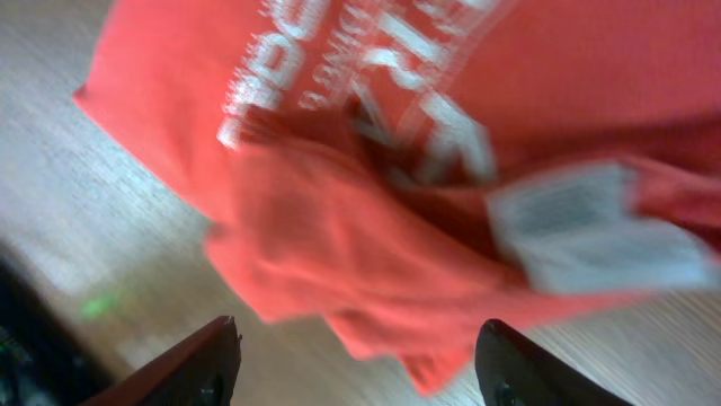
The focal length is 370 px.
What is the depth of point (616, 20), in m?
0.123
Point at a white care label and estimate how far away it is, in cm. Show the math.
Position in the image: (634, 254)
Opposite edges: (616, 222), (618, 289)
Size in the image = √((618 − 616)² + (289 − 222)²) = 67 px
Real size ≈ 2.4 cm
Depth = focal length × real size ÷ size in the image = 370 × 2.4 ÷ 67 = 13.3 cm
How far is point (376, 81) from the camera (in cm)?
14.8
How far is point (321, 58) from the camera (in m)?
0.150
